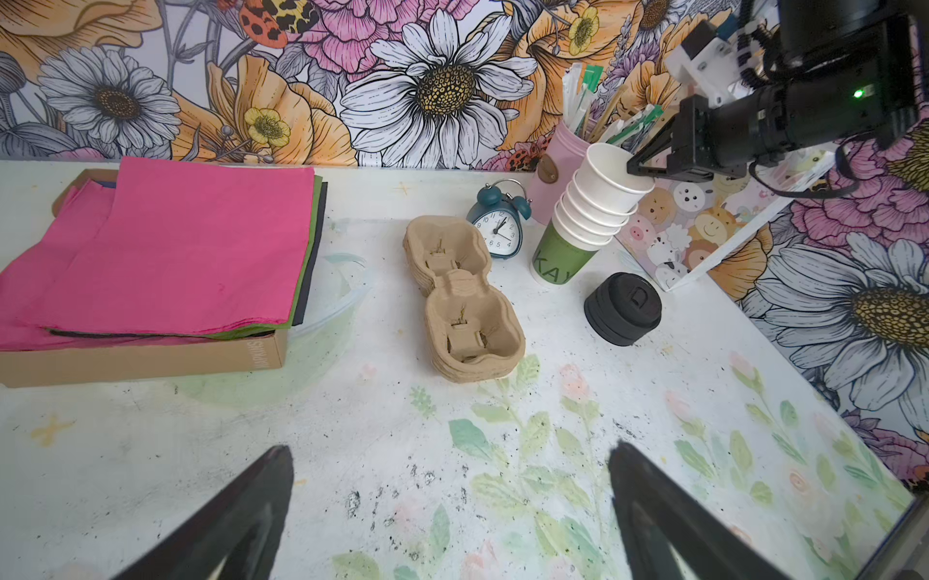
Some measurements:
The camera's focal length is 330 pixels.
The gripper lines up with the alarm clock by moving to the right.
For the white paper cup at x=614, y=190 versus the black lid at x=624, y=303 in the camera frame, the vertical direction is up.
Along the image's vertical axis, the alarm clock is displaced from the black lid in this direction: up.
